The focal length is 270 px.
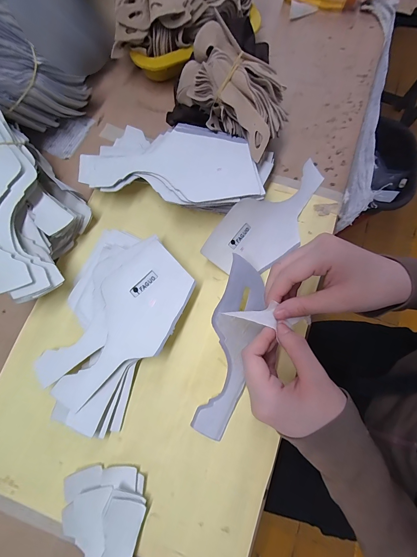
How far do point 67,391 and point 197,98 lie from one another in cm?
36.6

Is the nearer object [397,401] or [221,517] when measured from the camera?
[221,517]

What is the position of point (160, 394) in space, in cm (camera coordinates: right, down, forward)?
(-5.4, 12.9, 29.7)

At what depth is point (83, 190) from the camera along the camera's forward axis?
354mm

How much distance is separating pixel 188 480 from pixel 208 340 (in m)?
0.142

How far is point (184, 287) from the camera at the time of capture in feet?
0.997

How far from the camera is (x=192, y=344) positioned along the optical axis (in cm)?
31.1

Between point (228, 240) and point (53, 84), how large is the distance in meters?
0.279

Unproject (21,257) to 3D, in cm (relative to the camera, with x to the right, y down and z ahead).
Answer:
(-19.7, -2.2, 28.1)

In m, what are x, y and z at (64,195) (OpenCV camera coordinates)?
(-0.182, -0.104, 0.337)

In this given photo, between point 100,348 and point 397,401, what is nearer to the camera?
point 100,348

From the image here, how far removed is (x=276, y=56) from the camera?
409 mm

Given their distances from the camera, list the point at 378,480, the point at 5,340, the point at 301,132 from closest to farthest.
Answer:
the point at 378,480 < the point at 5,340 < the point at 301,132

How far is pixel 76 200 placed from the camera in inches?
13.24

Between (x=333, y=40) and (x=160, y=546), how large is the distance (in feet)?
2.276

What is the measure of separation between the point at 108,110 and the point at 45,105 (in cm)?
8.3

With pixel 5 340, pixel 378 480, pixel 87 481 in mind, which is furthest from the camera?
pixel 5 340

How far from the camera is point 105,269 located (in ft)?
0.975

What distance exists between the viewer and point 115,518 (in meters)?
0.255

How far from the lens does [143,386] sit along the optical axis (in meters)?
0.299

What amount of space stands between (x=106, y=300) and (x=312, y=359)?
0.215 meters

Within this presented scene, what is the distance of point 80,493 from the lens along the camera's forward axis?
0.266 metres

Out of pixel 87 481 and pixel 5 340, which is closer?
pixel 87 481
